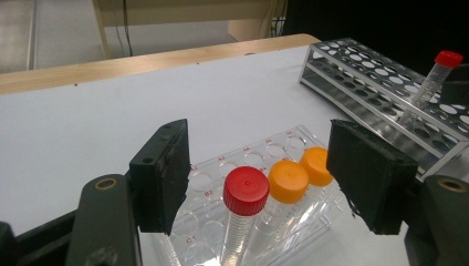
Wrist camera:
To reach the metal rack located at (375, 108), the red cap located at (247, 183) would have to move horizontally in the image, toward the right.
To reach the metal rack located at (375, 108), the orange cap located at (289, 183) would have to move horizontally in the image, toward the right.
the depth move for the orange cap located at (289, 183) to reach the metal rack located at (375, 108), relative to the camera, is farther
